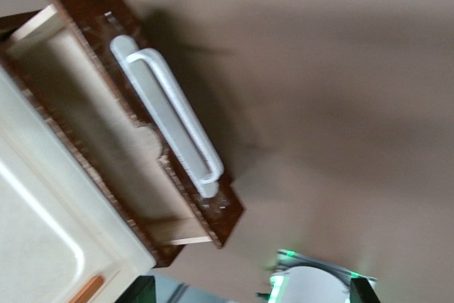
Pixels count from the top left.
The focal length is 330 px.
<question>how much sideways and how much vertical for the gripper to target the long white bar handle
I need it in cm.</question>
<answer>left 11.3 centimetres, up 8.7 centimetres</answer>
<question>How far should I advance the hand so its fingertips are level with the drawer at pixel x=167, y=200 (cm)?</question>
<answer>~31.7 centimetres</answer>
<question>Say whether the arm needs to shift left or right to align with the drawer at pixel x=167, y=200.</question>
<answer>left</answer>
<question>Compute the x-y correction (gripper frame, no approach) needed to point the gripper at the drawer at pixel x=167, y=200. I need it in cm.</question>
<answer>left 14.4 centimetres, down 5.9 centimetres</answer>
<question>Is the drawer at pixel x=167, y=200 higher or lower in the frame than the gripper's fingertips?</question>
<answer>higher</answer>
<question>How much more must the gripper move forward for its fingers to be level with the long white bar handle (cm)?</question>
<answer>~23.0 centimetres</answer>
